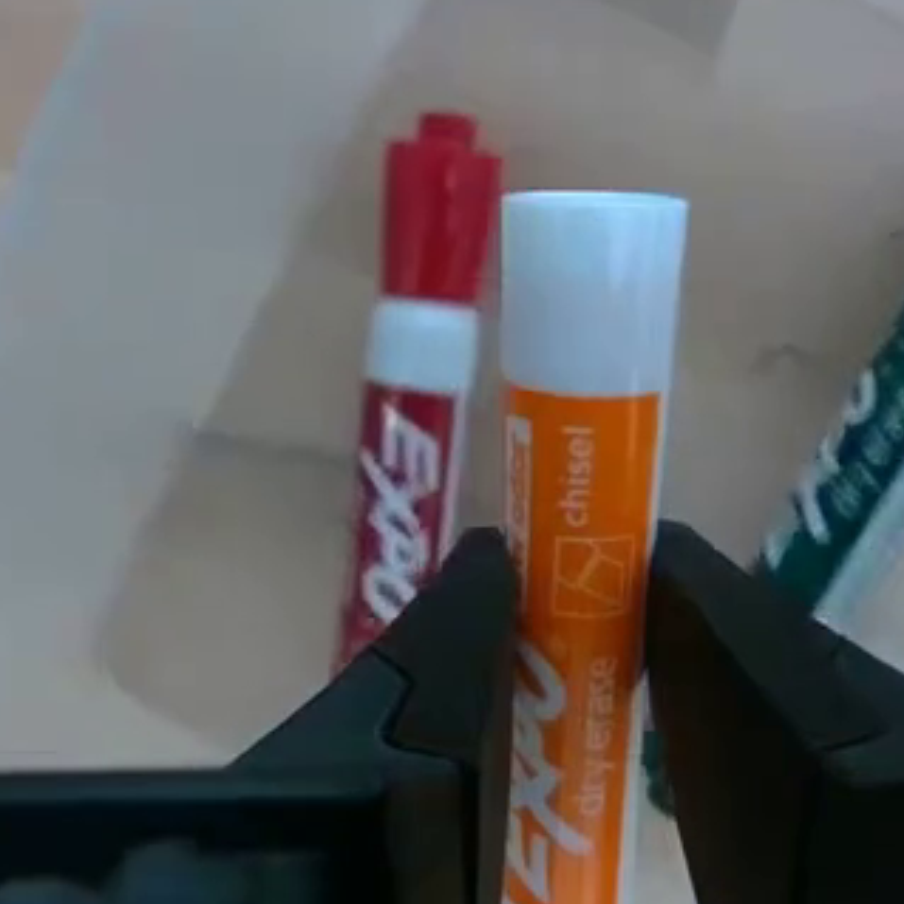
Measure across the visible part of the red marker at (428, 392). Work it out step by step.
Real size ≈ 1.6 cm
Opposite edges: (366, 386), (467, 396)
Size in pixels = sqrt((467 - 366)^2 + (396 - 386)^2) = 101 px
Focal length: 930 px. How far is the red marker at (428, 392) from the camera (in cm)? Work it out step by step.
Distance from the camera = focal length * real size / size in pixels = 930 * 1.6 / 101 = 14.7 cm
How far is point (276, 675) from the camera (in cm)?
16.8
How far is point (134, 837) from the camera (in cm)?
3.6
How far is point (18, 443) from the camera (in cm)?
16.9
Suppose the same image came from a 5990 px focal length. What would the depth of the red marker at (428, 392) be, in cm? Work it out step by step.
Distance from the camera = focal length * real size / size in pixels = 5990 * 1.6 / 101 = 94.9 cm
